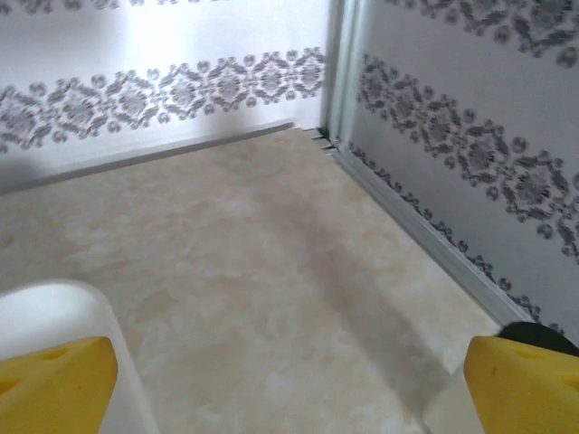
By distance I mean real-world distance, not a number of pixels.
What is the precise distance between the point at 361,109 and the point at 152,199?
31.3 cm

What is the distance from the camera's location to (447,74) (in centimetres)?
36.4

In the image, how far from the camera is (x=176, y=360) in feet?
0.87

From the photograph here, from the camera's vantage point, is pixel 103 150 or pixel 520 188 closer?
pixel 520 188

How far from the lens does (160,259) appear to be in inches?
13.24

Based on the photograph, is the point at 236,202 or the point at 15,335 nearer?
the point at 15,335

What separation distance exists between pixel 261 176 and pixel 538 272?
307mm

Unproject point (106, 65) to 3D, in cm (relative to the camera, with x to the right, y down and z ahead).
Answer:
(-20.1, -17.0, 38.6)

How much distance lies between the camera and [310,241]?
1.177 ft

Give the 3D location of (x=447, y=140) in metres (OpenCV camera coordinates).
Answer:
(0.173, -0.088, 0.388)

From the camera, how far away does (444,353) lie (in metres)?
0.28

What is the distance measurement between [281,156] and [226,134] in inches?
3.71

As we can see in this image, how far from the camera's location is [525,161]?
31.4 cm

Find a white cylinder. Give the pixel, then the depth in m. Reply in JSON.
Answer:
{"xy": [543, 335], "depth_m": 0.170}

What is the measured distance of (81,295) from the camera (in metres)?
0.23

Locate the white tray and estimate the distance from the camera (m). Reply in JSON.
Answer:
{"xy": [54, 308], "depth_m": 0.235}

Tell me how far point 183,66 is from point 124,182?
155 millimetres

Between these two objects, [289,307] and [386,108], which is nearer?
[289,307]

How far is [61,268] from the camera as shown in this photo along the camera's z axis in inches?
12.74
